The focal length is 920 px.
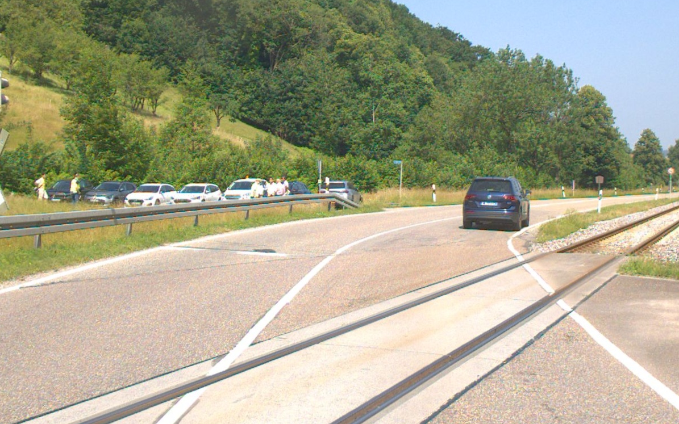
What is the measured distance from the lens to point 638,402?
608cm

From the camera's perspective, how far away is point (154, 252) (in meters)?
15.7

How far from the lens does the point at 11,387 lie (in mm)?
6413

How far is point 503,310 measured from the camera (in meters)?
10.2

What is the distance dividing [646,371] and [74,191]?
42947mm

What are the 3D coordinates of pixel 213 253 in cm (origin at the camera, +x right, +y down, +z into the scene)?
(-222, 69, 1624)

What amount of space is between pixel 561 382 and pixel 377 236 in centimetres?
1526

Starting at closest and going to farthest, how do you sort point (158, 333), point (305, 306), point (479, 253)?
point (158, 333), point (305, 306), point (479, 253)

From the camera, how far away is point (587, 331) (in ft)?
29.2

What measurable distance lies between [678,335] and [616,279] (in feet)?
14.9

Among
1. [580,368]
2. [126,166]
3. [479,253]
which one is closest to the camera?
[580,368]

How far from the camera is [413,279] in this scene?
1302 cm

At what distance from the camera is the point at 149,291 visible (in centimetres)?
1097

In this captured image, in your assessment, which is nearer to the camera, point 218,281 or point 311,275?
point 218,281

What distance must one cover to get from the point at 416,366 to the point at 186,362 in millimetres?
1816

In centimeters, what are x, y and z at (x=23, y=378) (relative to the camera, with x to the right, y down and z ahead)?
(-226, 114, 667)

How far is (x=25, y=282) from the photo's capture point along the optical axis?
37.9 feet

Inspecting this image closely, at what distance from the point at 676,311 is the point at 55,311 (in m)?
6.84

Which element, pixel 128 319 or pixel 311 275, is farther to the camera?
pixel 311 275

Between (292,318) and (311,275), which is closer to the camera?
(292,318)

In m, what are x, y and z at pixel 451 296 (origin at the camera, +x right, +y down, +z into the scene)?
(1.38, 0.99, 11.33)

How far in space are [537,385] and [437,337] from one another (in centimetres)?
190

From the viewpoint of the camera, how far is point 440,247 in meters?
19.1
